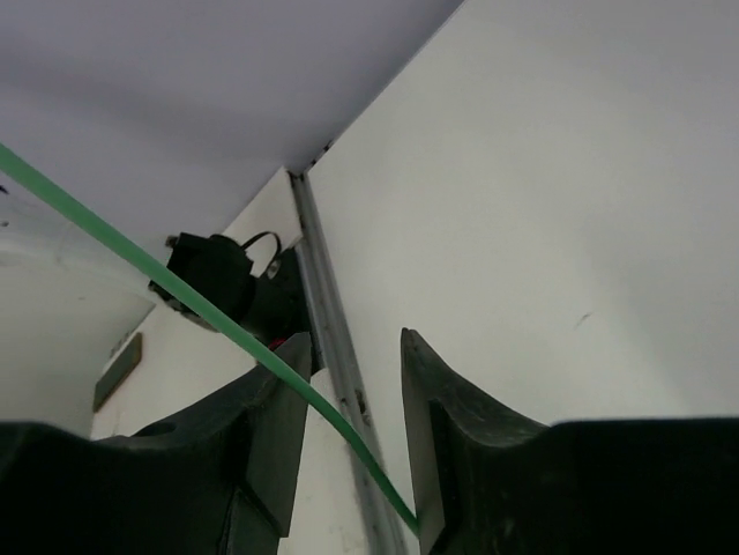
The surface at [467, 130] or the surface at [514, 527]: which one is farther away from the camera?
Answer: the surface at [467, 130]
So which is further, the surface at [353, 213] or the surface at [687, 411]?
Answer: the surface at [353, 213]
When you look at this photo, can you tell me which of the two, the surface at [172, 28] or the surface at [672, 368], is positioned farther away from the camera that took it?
Answer: the surface at [172, 28]
What's the camera's distance to the surface at [16, 207] (cm)?
Answer: 41.3cm
